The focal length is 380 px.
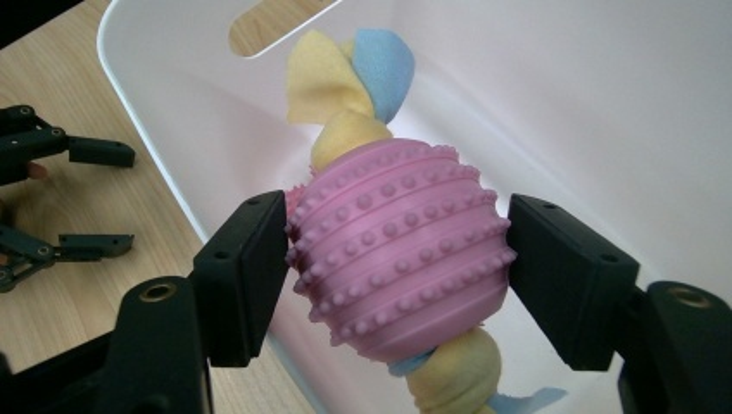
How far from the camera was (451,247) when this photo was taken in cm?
7.8

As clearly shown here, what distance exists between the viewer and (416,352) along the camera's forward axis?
82 millimetres

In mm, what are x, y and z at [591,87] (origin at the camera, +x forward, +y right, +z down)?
(187, 113, -60)

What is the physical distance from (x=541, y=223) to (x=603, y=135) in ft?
0.49

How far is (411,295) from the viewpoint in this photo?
77 millimetres

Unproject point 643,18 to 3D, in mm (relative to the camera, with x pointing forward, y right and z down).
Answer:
(152, 113, -77)

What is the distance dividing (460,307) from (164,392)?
0.06 m

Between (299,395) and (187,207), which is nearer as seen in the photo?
(187,207)

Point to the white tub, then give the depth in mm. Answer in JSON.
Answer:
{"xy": [605, 95], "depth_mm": 184}

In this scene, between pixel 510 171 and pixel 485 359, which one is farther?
pixel 510 171

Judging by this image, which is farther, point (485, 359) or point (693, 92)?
point (693, 92)

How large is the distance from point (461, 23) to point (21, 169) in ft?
1.03

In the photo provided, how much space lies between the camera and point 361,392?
0.701ft

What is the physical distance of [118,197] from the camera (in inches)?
11.22

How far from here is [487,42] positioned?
0.730 feet

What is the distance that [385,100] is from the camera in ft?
0.37

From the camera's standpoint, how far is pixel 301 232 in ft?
0.30

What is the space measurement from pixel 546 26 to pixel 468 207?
15.3 cm
